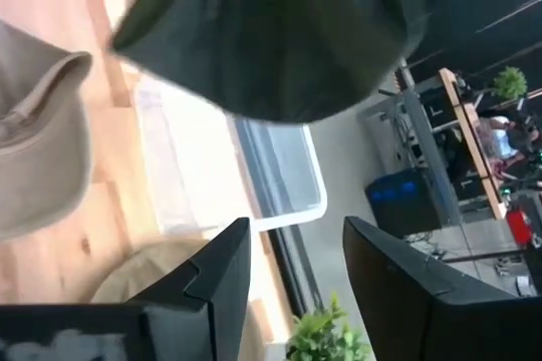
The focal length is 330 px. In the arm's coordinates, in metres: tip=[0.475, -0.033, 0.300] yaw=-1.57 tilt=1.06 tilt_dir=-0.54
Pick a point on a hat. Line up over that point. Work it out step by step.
Hat: at (20, 131)
Going straight down, the gripper lands at: (62, 306)
Gap right in the picture ≈ -0.085 m
Gap up in the picture ≈ 0.152 m
Picture right, in the arm's axes = (cos(yaw), sin(yaw)) = (cos(-1.57), sin(-1.57)) = (0.001, -1.000)
Picture up, in the arm's axes = (-sin(yaw), cos(yaw)) = (1.000, 0.001)
Move = gap right × picture right + gap up × picture up = -0.085 × (0.001, -1.000) + 0.152 × (1.000, 0.001) = (0.152, 0.085) m
Goal = tip + move = (0.475, -0.033) + (0.152, 0.085) = (0.627, 0.052) m
Distance to move = √(0.152² + 0.085²) = 0.174 m
Lined up already (within 0.02 m)? 0.174 ≥ 0.02, so no
